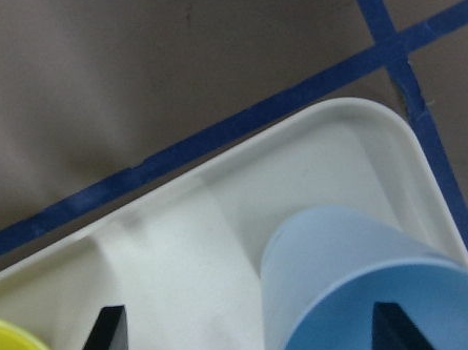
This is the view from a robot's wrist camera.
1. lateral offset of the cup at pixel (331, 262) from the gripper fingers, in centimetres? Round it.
Right by 3 cm
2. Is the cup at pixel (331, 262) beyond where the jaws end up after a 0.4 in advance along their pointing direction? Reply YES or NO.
YES
